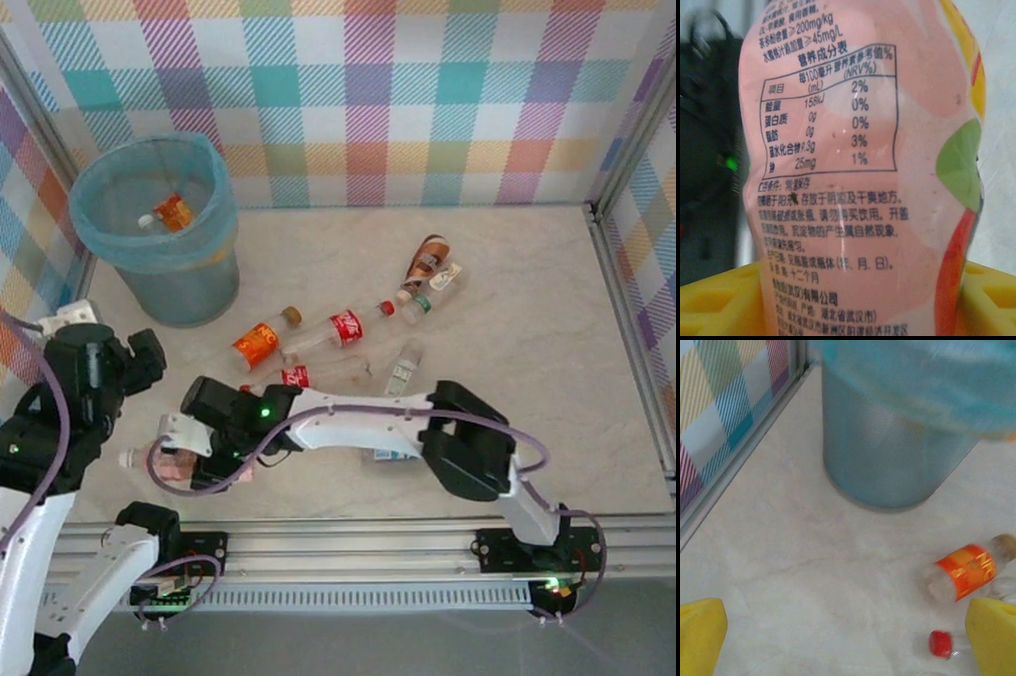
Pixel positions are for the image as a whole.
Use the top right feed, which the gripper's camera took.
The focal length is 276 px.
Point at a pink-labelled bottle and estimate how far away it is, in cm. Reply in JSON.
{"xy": [843, 175], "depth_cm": 5.8}
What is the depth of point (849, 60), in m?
0.062
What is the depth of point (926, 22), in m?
0.064
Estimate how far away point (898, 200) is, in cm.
5.8
